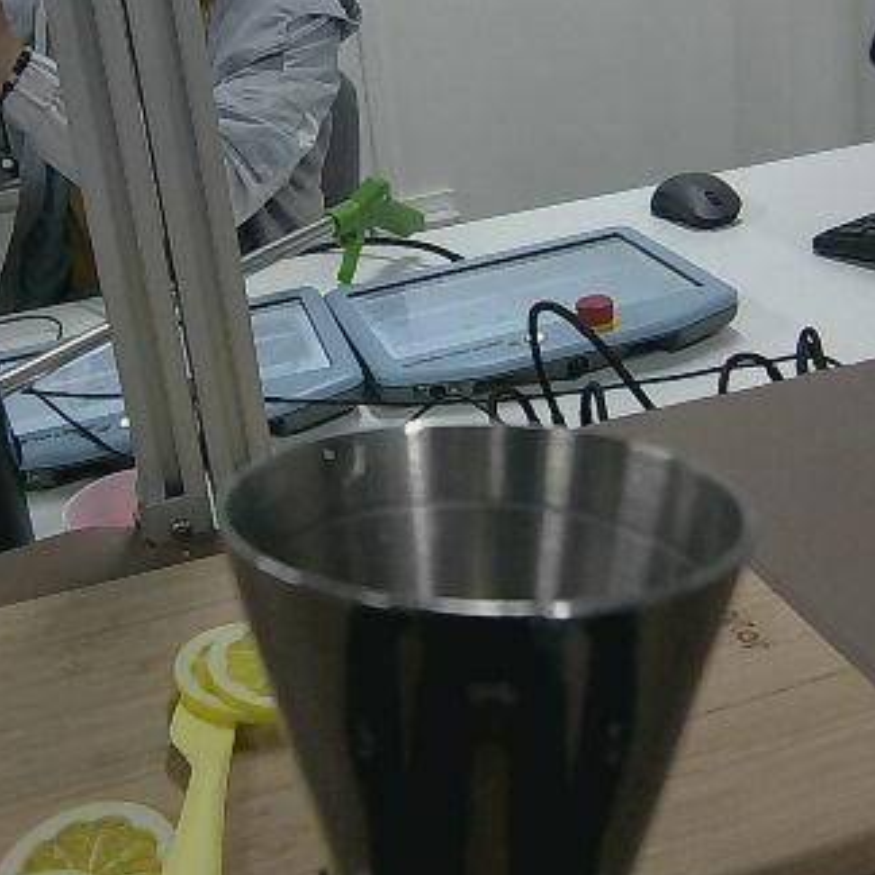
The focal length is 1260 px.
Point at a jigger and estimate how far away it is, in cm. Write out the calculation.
Location: (484, 606)
Endpoints: (266, 664), (703, 664)
Apparent size = 703 - 266 = 437 px
Physical size ≈ 4.4 cm
Depth = focal length · physical size / apparent size = 1260 · 4.4 / 437 = 12.7 cm
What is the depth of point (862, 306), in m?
0.998
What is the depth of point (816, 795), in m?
0.373
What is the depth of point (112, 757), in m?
0.427
